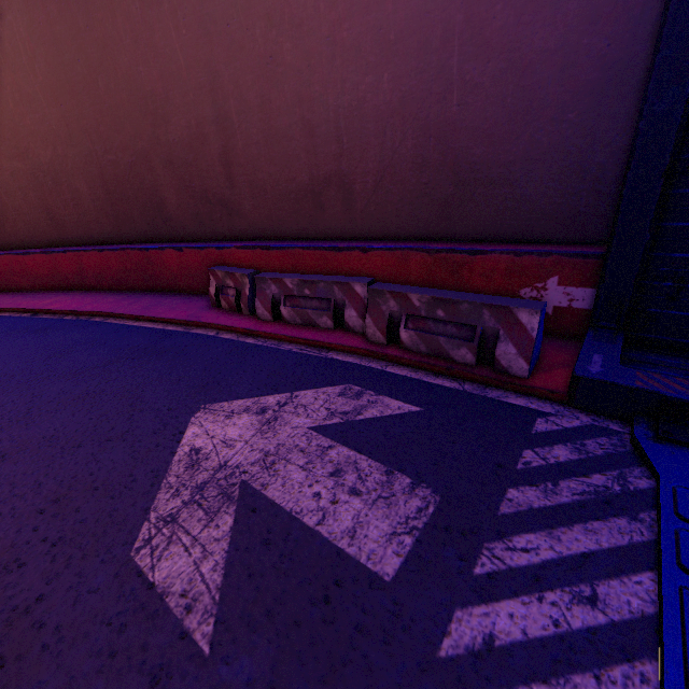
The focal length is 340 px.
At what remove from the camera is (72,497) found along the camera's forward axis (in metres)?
3.43

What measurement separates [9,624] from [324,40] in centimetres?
828

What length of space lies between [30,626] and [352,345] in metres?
4.46

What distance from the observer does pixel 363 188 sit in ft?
22.0

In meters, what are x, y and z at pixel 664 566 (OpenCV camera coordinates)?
(2.16, 1.50, 2.32)

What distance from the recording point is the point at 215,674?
2.08 meters

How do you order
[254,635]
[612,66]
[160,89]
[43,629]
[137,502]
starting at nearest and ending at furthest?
[254,635]
[43,629]
[137,502]
[612,66]
[160,89]

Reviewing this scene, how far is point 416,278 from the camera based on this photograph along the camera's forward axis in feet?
20.7

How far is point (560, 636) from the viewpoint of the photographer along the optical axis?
2.09 metres

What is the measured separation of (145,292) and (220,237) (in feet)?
10.0

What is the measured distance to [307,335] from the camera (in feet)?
20.3

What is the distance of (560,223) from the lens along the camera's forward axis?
5.20 meters

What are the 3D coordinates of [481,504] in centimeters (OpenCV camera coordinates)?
(118, 137, 296)

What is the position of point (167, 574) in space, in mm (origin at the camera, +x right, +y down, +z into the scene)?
(-1364, 1771, 2654)

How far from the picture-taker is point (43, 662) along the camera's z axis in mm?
2211

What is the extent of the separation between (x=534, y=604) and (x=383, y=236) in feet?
19.9

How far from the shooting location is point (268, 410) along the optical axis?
4.46 meters

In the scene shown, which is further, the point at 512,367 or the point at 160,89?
the point at 160,89

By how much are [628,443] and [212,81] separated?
9410 millimetres

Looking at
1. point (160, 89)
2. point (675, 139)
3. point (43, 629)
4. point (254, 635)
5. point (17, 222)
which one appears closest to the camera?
point (254, 635)

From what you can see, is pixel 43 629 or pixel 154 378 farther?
pixel 154 378

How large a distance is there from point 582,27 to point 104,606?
767cm
